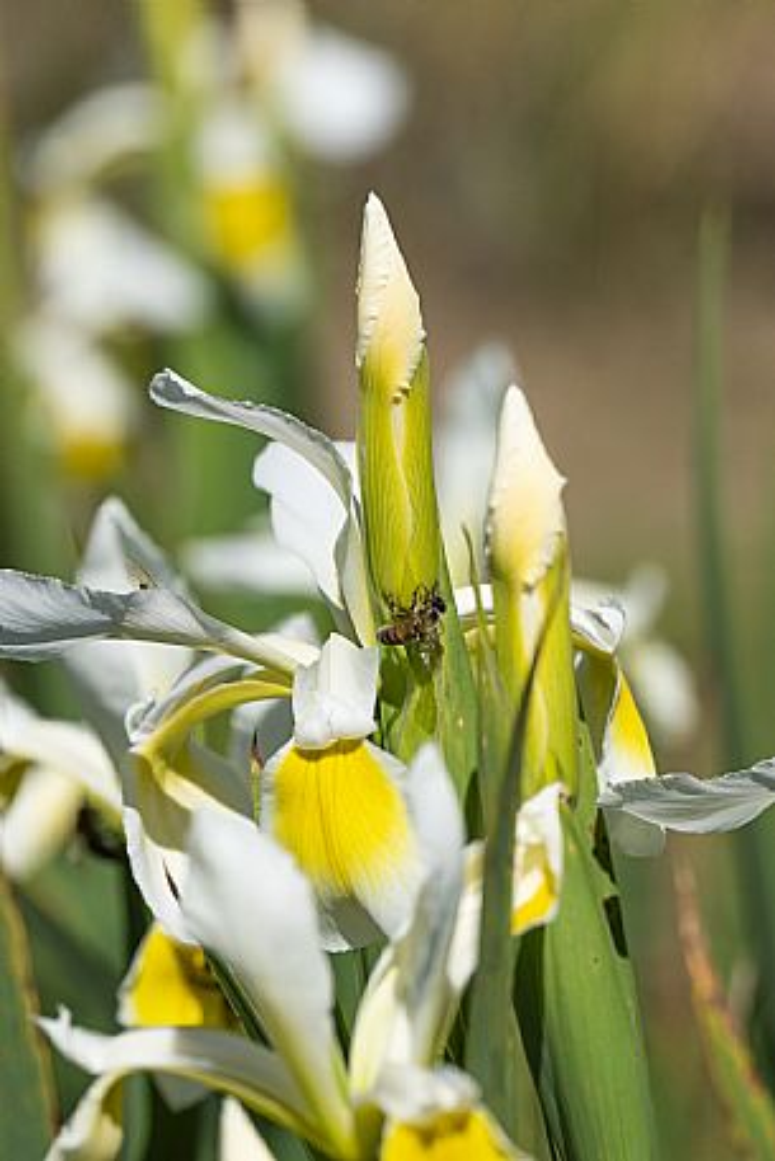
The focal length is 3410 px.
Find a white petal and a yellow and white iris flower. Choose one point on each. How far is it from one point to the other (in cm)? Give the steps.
White petal: pixel (268, 948), depth ≈ 58.5 cm
Yellow and white iris flower: pixel (306, 1009), depth ≈ 59.2 cm
Offset across the image ≈ 1.3 cm
Depth offset = 59.2 - 58.5 = 0.7 cm
Straight-line distance = √(offset across the image² + depth offset²) = √(1.3² + 0.7²) = 1.5 cm
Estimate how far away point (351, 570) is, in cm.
65.6
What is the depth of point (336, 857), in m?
0.618
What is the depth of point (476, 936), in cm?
59.9
